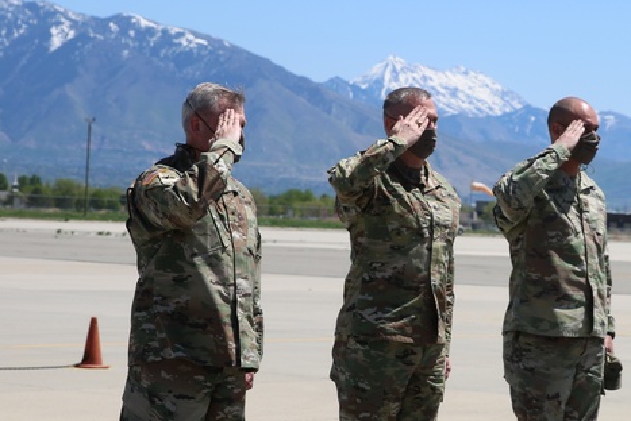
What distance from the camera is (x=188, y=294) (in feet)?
20.7

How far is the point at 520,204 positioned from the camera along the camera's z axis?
7.41 meters

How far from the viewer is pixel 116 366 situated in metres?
17.0

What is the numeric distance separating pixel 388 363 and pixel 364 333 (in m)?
0.17

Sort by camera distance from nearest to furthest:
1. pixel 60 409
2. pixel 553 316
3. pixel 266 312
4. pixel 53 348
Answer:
1. pixel 553 316
2. pixel 60 409
3. pixel 53 348
4. pixel 266 312

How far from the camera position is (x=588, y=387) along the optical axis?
7.65m

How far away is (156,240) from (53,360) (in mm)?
11307

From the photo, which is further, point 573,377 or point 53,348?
point 53,348

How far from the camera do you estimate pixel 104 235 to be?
226ft

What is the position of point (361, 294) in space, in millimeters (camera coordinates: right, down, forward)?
(199, 365, 7060)

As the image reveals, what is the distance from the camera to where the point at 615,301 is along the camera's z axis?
32.2m

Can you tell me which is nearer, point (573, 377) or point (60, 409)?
point (573, 377)

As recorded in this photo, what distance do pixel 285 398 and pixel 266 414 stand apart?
3.81 feet

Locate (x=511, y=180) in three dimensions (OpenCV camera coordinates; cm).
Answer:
(90, -14, 745)

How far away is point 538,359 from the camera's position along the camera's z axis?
7.57m

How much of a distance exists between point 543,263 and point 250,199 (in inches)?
66.9

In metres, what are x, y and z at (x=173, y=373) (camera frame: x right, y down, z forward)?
(-0.55, 0.63, 6.30)

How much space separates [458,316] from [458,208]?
62.8 ft

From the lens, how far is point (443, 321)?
709 cm

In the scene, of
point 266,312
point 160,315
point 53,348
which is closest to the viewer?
point 160,315

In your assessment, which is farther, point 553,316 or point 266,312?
point 266,312

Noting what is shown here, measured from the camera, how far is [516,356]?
25.1ft

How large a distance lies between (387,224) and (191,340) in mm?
1173
